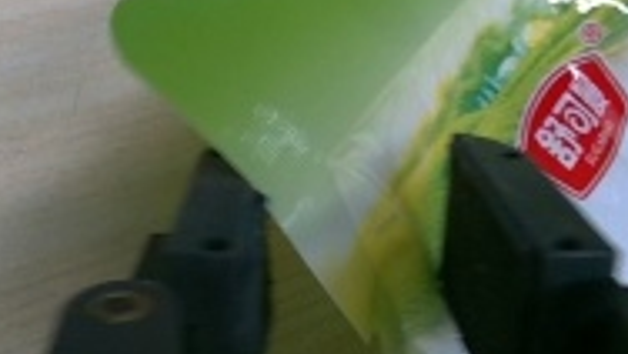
Tell me the distance from the viewpoint to point 255,155.
Answer:
100 millimeters
Tell me the distance from the viewpoint to point 319,192.
Answer:
103 millimeters
Tell me the distance from the viewpoint to point 148,312.
Answer:
72 millimeters
Tell me the distance from the viewpoint to point 138,165.
Answer:
124 millimeters
Tell me the distance from the viewpoint to point 349,335.
Answer:
136 millimeters
Tell me the distance from the viewpoint to point 165,198.
Answer:
125 millimeters
What is the distance between point 138,165 and point 319,192, measured point to point?
Answer:
37 millimeters
